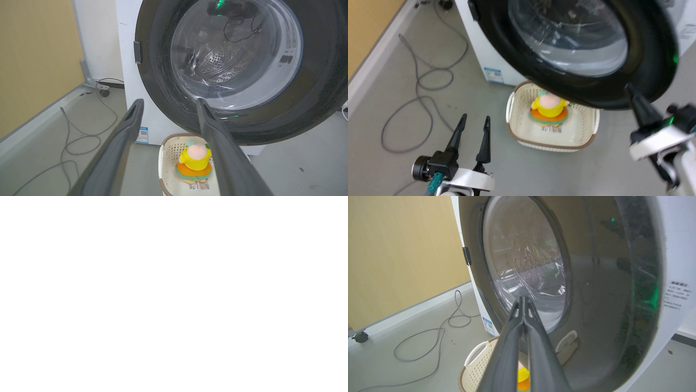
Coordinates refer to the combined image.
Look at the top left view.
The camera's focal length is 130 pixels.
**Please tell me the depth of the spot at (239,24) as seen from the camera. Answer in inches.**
15 inches

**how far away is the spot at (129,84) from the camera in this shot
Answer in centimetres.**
47 centimetres

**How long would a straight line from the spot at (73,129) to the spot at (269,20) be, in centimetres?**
98 centimetres

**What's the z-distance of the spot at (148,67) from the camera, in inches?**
16 inches

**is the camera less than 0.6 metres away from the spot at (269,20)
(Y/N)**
Y

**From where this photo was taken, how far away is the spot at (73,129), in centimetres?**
73 centimetres

